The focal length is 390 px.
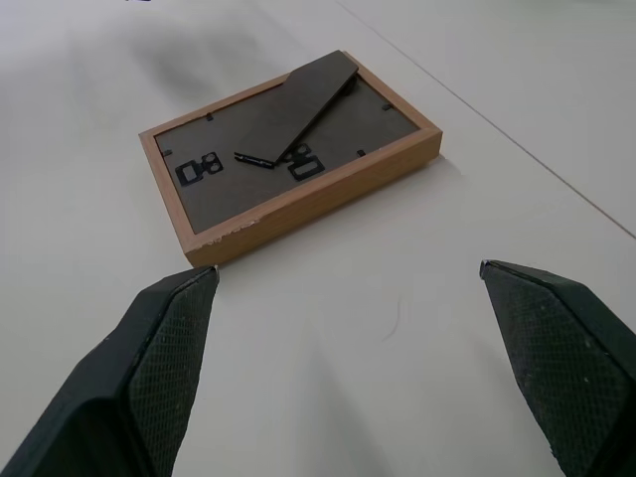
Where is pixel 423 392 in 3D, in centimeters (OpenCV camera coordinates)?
(4.4, 6.2, 15.6)

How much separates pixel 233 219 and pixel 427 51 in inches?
8.57

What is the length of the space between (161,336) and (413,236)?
0.160 m

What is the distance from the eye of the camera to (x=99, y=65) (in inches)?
14.16

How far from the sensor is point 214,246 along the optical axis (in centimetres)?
19.6

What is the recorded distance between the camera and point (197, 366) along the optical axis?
0.278ft

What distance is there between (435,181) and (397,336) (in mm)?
98

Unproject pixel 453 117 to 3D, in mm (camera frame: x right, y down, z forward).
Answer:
(92, -79, 255)

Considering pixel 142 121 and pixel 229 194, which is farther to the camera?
pixel 142 121

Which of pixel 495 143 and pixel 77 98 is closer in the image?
pixel 495 143

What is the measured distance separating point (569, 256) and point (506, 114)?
109 millimetres

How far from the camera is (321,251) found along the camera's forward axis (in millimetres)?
207

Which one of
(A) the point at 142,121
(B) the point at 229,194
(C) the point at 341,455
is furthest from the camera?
(A) the point at 142,121

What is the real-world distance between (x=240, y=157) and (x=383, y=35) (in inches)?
7.57

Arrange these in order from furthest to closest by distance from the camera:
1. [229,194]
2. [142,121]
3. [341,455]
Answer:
[142,121]
[229,194]
[341,455]

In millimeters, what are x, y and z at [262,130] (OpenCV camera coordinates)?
(-30, -65, 236)

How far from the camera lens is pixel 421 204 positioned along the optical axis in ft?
0.710

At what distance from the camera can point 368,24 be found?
34.3 centimetres

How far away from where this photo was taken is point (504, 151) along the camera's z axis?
231 mm

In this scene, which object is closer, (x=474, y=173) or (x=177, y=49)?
(x=474, y=173)

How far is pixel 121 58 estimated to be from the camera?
36.3 centimetres

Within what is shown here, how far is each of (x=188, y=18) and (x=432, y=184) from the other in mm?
321

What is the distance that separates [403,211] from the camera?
21.5cm
